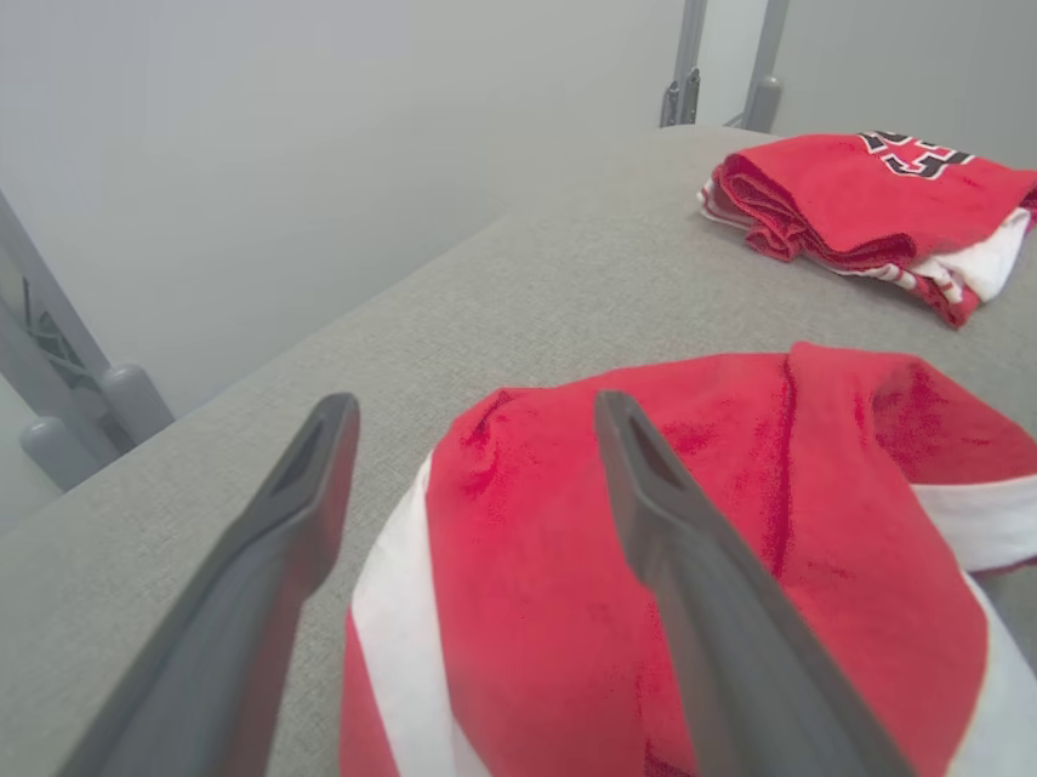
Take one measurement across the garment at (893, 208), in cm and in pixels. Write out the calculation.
Real size: about 18.0 cm
Opposite edges: (741, 151), (1016, 255)
Size in the image = sqrt((1016 - 741)^2 + (255 - 151)^2) = 294 px
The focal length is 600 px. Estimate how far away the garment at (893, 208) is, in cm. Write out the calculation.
Distance = focal length * real size / size in the image = 600 * 18.0 / 294 = 36.7 cm
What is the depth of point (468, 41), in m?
0.671
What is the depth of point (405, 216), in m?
0.721
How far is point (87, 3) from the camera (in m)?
0.406
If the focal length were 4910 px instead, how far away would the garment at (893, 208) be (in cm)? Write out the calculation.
Distance = focal length * real size / size in the image = 4910 * 18.0 / 294 = 300.6 cm
